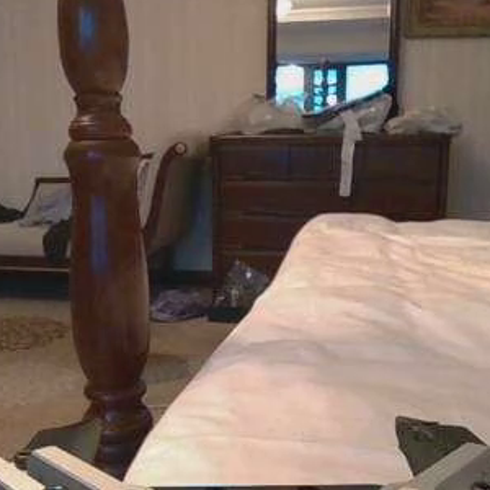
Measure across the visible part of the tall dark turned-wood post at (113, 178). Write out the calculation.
True span: about 7.4 cm
Edges: (73, 180), (136, 177)
Apparent span = sqrt((136 - 73)^2 + (180 - 177)^2) = 63 px
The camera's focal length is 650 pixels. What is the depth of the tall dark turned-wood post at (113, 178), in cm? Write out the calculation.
Distance = focal length * true span / apparent span = 650 * 7.4 / 63 = 76.3 cm
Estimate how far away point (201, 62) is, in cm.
366.0
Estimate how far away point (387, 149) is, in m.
3.09
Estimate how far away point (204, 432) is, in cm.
48.6
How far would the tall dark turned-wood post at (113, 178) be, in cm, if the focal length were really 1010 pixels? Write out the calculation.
Distance = focal length * true span / apparent span = 1010 * 7.4 / 63 = 118.6 cm
